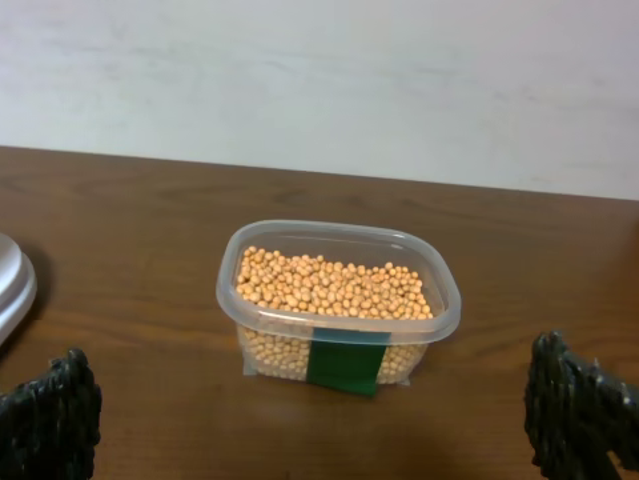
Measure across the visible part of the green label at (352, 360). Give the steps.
Real size ≈ 4.5 cm
Opposite edges: (311, 354), (379, 365)
Size in pixels = √((379 - 311)² + (365 - 354)²) = 69 px
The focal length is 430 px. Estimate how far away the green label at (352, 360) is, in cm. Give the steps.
Distance from the camera = focal length × real size / size in pixels = 430 × 4.5 / 69 = 28.0 cm
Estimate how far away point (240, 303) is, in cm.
25.8
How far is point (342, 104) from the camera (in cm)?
57.4
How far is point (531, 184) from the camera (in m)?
0.633
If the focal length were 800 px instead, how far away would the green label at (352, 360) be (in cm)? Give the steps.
Distance from the camera = focal length × real size / size in pixels = 800 × 4.5 / 69 = 52.2 cm
